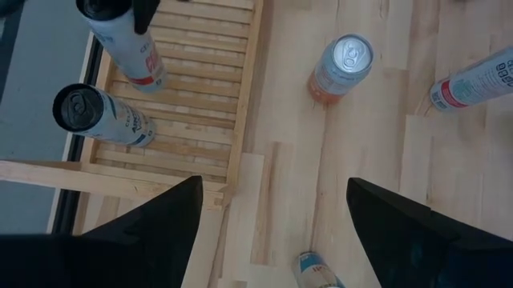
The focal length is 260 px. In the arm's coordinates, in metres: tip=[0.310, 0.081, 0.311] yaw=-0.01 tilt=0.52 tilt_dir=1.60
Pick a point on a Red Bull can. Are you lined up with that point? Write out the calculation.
Red Bull can: at (482, 82)
Spot straight below the gripper: (270, 191)
Gap right in the image ≈ 0.286 m
Gap up in the image ≈ 0.144 m
Image right, in the arm's axes = (cos(yaw), sin(yaw)) = (cos(-0.01), sin(-0.01)) = (1.000, -0.010)
Image up, in the arm's axes = (-sin(yaw), cos(yaw)) = (0.010, 1.000)
Move = gap right × image right + gap up × image up = 0.286 × (1.000, -0.010) + 0.144 × (0.010, 1.000) = (0.287, 0.141) m
Target = tip + move = (0.310, 0.081) + (0.287, 0.141) = (0.597, 0.222) m
Distance to move = √(0.287² + 0.141²) = 0.320 m
Lined up (within 0.02 m)? 0.320 ≥ 0.02, so no
